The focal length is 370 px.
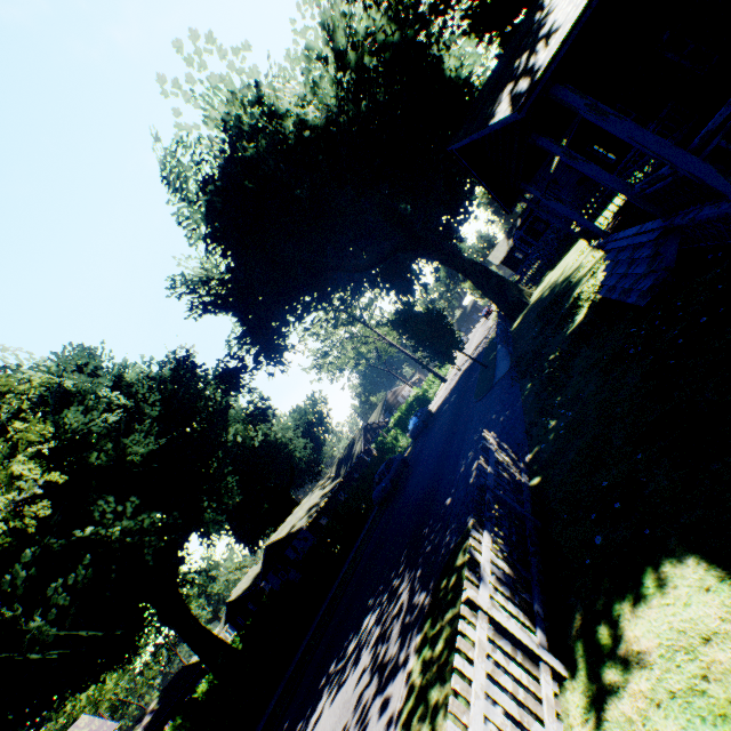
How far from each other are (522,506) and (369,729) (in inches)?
202

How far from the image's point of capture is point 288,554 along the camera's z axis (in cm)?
4047

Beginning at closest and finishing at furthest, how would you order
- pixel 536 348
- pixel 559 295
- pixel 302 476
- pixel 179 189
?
1. pixel 536 348
2. pixel 559 295
3. pixel 179 189
4. pixel 302 476

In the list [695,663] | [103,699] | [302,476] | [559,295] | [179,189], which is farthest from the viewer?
[103,699]

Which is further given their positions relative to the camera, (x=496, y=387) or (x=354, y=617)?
(x=496, y=387)

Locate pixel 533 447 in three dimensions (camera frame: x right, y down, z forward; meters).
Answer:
(4.12, 2.00, 8.95)

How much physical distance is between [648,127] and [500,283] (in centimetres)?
1556

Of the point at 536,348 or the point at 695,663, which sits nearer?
the point at 695,663

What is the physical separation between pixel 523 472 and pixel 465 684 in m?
5.09

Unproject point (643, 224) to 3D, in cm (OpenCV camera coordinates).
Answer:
(703, -356, 923)

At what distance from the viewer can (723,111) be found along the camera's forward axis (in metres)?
5.26

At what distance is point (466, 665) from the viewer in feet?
11.6

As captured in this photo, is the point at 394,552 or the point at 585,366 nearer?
the point at 585,366

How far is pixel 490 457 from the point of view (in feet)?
24.6

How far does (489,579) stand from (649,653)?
1651mm

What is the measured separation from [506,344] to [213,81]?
81.6 feet

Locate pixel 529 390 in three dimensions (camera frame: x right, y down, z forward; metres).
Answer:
(5.65, 0.85, 12.61)

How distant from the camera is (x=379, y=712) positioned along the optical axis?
7.00 meters

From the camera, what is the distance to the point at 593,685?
3.64 meters

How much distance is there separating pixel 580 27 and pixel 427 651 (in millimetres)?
10293

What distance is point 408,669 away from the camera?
6.86m

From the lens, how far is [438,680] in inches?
229

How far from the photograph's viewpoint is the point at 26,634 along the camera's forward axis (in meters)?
16.7
